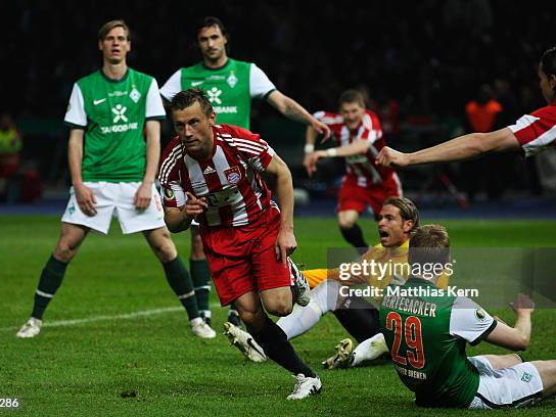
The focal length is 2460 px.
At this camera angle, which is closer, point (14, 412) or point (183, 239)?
point (14, 412)

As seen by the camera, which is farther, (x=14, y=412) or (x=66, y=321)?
(x=66, y=321)

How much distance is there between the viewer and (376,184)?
24972 mm

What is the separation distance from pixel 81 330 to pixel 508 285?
18.5 feet

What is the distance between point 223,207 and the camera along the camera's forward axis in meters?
14.5

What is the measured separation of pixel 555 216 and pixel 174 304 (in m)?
19.5

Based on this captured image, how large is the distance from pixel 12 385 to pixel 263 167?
207 cm

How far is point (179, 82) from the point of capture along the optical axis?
19.6 metres

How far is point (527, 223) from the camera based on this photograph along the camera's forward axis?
38355 mm

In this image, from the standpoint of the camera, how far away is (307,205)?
47658 mm

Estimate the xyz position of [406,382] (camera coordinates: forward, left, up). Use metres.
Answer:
(13.10, -0.68, -0.93)

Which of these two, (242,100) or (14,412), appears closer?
(14,412)

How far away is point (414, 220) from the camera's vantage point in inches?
581

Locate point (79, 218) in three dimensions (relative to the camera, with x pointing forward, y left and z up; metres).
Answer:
(18.65, 1.51, -0.07)

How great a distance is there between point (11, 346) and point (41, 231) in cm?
2041

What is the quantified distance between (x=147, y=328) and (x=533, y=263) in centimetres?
674

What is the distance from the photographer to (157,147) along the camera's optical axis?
1893 cm

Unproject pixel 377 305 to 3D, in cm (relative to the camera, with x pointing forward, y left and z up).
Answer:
(1658, -67, -65)

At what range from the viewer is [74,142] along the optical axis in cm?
1860

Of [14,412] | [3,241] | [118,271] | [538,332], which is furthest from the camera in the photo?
[3,241]

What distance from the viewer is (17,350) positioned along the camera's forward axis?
57.2ft

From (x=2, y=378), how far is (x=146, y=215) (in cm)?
378

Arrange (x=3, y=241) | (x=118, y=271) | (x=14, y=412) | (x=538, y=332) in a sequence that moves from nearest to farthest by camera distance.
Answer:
(x=14, y=412) < (x=538, y=332) < (x=118, y=271) < (x=3, y=241)
